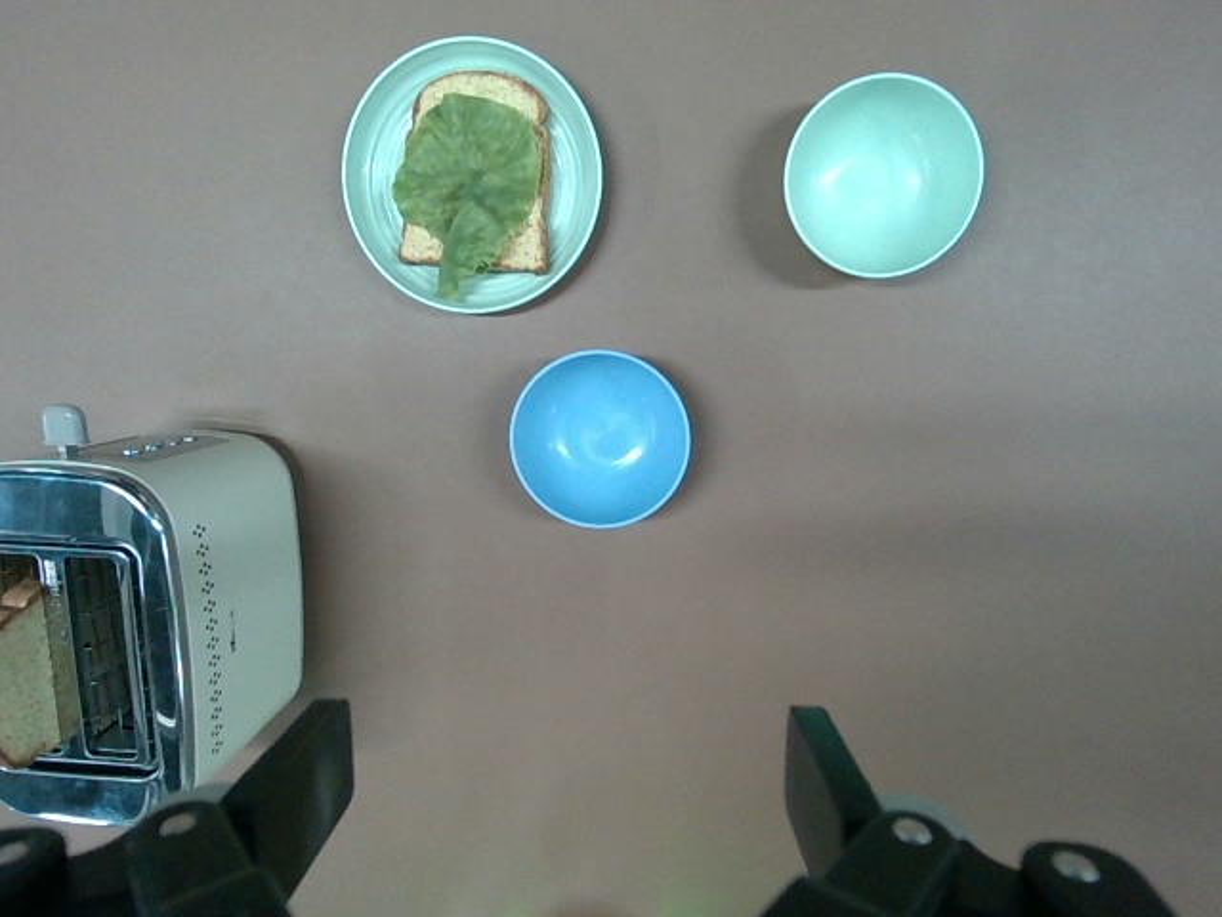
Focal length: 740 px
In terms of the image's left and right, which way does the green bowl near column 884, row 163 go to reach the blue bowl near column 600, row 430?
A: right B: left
B: left
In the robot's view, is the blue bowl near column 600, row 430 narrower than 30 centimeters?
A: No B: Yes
B: Yes
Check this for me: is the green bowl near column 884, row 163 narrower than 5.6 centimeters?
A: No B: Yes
A: No
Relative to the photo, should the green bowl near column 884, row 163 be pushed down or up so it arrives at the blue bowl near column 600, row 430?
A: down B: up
A: down
